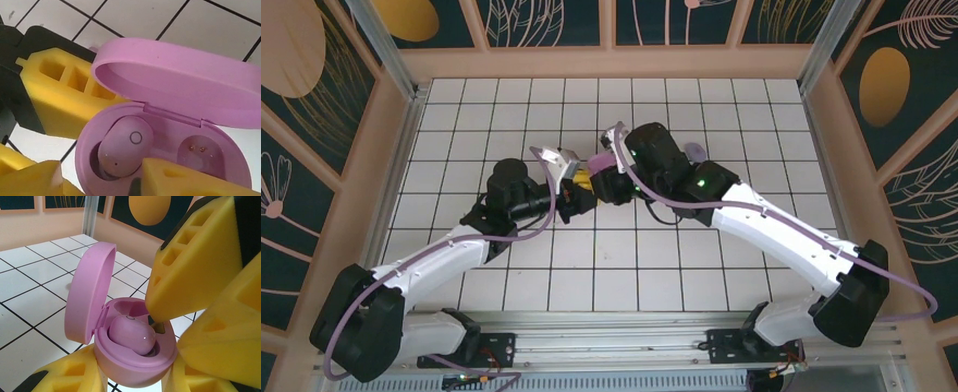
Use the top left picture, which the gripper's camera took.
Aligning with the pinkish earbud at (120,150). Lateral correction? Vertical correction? Right 0.006 m / up 0.001 m.
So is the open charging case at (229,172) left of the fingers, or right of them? Right.
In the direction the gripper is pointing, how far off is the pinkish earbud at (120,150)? ~0.010 m.
